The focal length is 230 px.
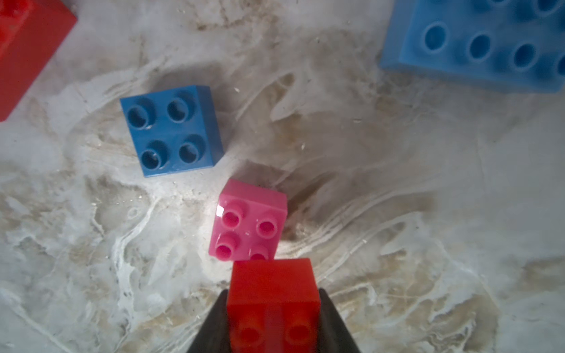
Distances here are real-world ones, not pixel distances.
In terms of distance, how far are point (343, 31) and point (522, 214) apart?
0.131 meters

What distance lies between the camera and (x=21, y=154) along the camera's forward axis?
0.369ft

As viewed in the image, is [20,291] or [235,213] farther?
[20,291]

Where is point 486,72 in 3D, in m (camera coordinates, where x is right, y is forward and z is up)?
(0.078, 0.089, 0.037)

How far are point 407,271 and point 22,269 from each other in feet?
0.758

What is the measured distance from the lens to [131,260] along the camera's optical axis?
0.133 metres

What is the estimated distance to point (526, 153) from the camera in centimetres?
11.7

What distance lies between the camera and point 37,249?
0.130 m

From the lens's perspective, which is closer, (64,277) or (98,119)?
(98,119)

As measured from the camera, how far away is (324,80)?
0.105 meters

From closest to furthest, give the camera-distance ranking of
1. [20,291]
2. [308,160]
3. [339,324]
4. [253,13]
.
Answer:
[339,324]
[253,13]
[308,160]
[20,291]

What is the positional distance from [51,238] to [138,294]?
5.8 cm

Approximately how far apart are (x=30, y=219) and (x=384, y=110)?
197 millimetres

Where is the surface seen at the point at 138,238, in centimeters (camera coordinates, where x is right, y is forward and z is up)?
(-8.3, 12.8, -3.3)

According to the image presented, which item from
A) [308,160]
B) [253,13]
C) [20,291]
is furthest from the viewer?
[20,291]

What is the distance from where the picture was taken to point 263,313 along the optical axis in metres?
0.076

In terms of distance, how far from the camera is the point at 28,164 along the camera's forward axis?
0.114m

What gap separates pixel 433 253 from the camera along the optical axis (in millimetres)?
134

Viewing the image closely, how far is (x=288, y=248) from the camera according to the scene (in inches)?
5.20

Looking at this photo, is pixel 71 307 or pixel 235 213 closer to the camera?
pixel 235 213

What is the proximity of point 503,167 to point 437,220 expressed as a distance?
39 mm

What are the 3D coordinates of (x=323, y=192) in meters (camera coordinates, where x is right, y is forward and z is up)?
(0.021, 0.121, -0.007)

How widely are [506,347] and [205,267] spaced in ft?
0.661
